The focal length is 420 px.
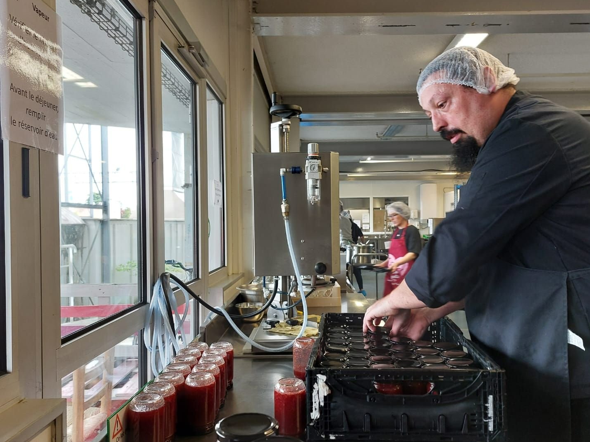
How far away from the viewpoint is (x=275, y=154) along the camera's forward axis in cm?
178

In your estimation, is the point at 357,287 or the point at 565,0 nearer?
the point at 565,0

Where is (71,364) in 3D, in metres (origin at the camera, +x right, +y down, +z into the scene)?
(-0.55, 0.35, 1.03)

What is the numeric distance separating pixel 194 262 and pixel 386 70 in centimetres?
314

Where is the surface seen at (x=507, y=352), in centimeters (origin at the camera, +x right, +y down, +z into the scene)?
(54, 34, 106)

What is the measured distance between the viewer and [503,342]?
1.08 meters

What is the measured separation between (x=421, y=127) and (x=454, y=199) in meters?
4.13

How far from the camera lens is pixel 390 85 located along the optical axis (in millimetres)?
4864

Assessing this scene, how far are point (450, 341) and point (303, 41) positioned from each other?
10.4 feet

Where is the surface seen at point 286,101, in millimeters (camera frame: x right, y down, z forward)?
(-98, -1432, 5052)

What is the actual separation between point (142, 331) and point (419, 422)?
1109 millimetres

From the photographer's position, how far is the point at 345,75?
4.53 m

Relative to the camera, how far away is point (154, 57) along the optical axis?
5.27 feet

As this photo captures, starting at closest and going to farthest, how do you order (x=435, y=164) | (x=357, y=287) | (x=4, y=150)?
(x=4, y=150), (x=357, y=287), (x=435, y=164)

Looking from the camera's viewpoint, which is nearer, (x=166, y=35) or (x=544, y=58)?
(x=166, y=35)

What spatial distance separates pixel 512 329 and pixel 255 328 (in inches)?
44.7

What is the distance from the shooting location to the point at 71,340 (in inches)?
41.2

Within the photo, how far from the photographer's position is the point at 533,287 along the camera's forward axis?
1016 millimetres

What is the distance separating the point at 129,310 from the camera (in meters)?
1.45

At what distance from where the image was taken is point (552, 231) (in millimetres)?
1011

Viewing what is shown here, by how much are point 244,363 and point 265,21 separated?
240 cm

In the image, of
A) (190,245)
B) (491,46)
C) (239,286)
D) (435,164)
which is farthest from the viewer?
(435,164)

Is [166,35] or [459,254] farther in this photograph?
[166,35]
